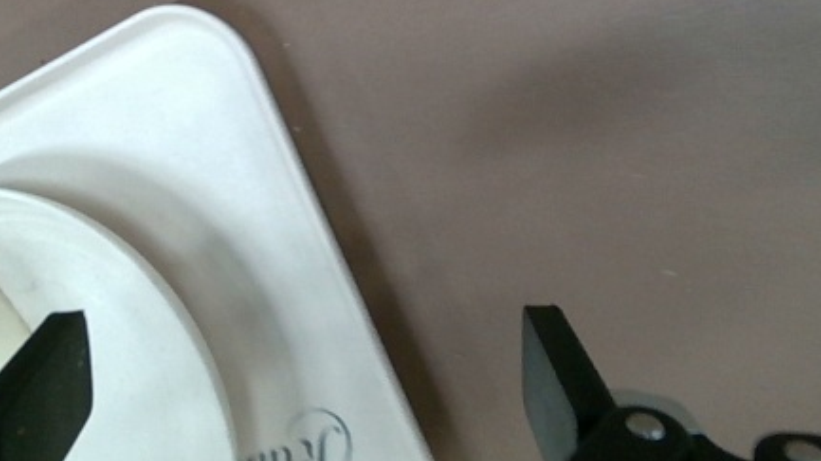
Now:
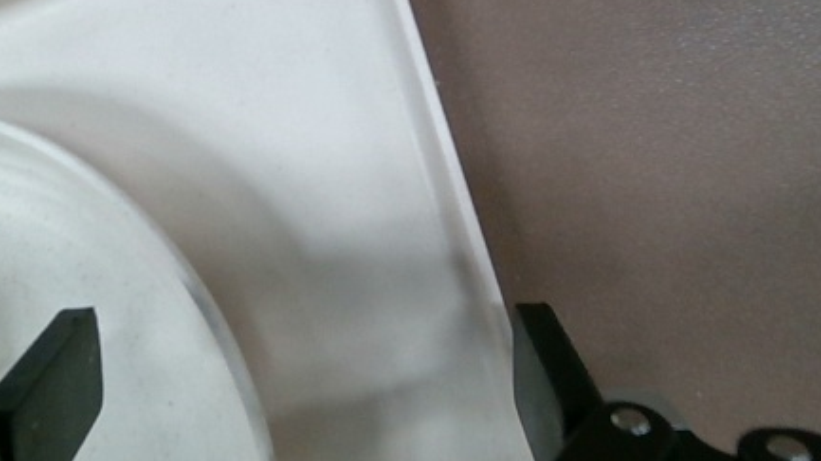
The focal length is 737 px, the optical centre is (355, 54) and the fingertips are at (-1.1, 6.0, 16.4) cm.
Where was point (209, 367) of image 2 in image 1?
[181, 326]
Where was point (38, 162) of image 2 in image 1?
[51, 211]
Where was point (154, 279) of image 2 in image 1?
[139, 274]
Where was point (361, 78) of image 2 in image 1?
[247, 132]
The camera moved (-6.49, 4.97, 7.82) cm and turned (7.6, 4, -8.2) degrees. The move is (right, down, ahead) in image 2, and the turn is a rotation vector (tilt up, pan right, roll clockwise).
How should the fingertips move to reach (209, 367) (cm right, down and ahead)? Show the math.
Match in image 1: (181, 326)
Lens distortion: small
With the camera's turn undone = (181, 326) rotated by (-7.6, -4, 8.2) degrees = (66, 416)
Parallax in x = 66 - 209 = -143 px
Pixels from centre = 66 - 355 = -289 px
Depth = (focal length * move right - pixels from centre * move ahead) / parallax = (737 * (-6.49) - (-289) * 7.82) / (-143) = (-4783.13 - (-2259.98)) / (-143) = -2523.15 / (-143) = 17.6 cm
Right of the camera = (x - centre x) * depth / focal length = (209 - 355) * 17.6 / 737 = -3.5 cm
Down from the camera = (y - centre y) * depth / focal length = (367 - 54) * 17.6 / 737 = 7.5 cm
From the fingertips = (right, down, depth) - fingertips = (-3.5, 7.5, 17.6) - (-1.1, 6.0, 16.4) = (-2.4, 1.5, 1.2) cm
Between the fingers? maybe
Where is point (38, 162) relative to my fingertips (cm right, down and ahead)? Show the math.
Match in image 1: (51, 211)
Lens distortion: small
With the camera's turn undone = (51, 211) rotated by (-7.6, -4, 8.2) degrees = (-51, 271)
Parallax in y = 271 - 162 = 109 px
Pixels from centre = 271 - 54 = 217 px
Depth = (focal length * move down - pixels from centre * move ahead) / parallax = (737 * 4.97 - 217 * 7.82) / 109 = (3662.89 - 1696.94) / 109 = 1965.95 / 109 = 18.0 cm
Right of the camera = (x - centre x) * depth / focal length = (38 - 355) * 18.0 / 737 = -7.7 cm
Down from the camera = (y - centre y) * depth / focal length = (162 - 54) * 18.0 / 737 = 2.6 cm
From the fingertips = (right, down, depth) - fingertips = (-7.7, 2.6, 18.0) - (-1.1, 6.0, 16.4) = (-6.6, -3.4, 1.6) cm
Between the fingers? no
